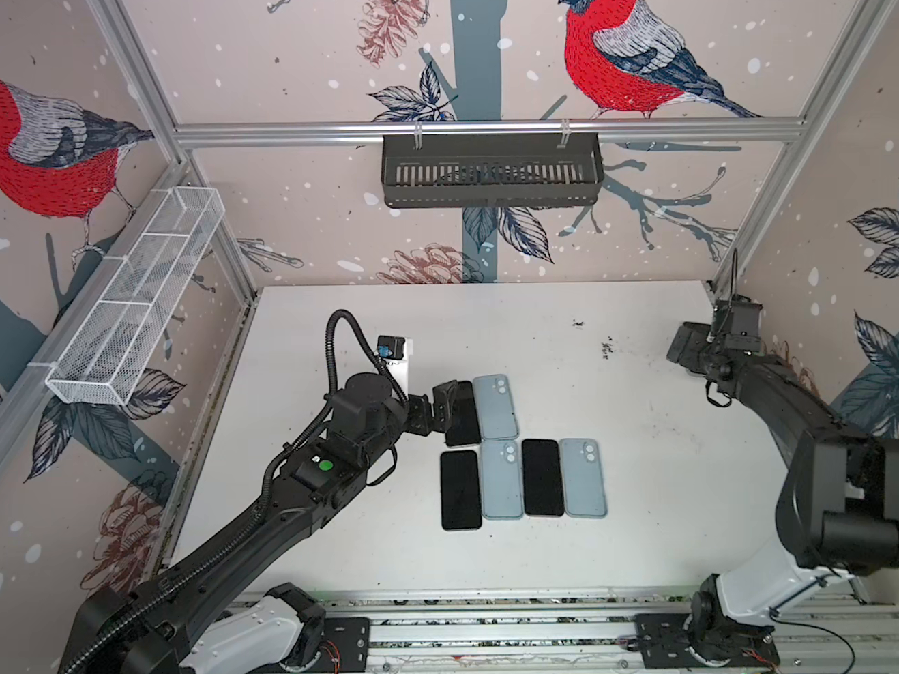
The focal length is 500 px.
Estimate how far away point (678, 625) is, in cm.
75.5
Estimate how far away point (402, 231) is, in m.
1.17
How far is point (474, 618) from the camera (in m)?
0.78
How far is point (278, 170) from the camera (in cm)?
105.2
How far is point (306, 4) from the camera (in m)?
0.83
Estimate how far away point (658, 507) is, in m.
0.88
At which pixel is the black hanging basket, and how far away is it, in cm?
(445, 170), 110.2 cm
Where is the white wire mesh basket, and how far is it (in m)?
(101, 364), 0.712 m
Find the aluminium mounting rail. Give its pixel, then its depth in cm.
(488, 637), 76.4 cm
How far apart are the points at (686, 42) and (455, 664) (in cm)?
109.0
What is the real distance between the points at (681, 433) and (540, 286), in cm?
48.7
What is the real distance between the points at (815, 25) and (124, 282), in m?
1.23
